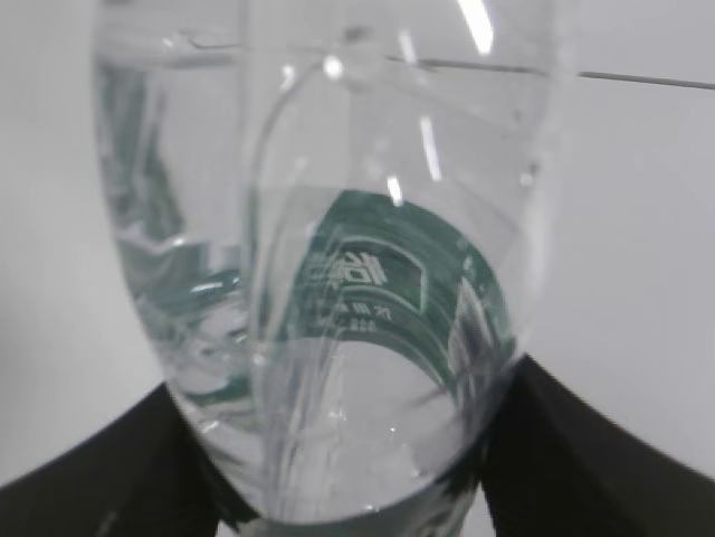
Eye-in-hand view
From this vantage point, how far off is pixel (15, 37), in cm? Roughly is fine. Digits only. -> 21
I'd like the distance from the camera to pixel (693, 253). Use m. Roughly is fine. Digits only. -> 0.29
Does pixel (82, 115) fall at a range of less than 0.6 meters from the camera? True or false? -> true
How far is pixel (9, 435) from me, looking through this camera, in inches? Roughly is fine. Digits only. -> 9
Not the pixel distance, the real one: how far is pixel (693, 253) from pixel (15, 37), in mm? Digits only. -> 321
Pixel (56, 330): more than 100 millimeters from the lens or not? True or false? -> true
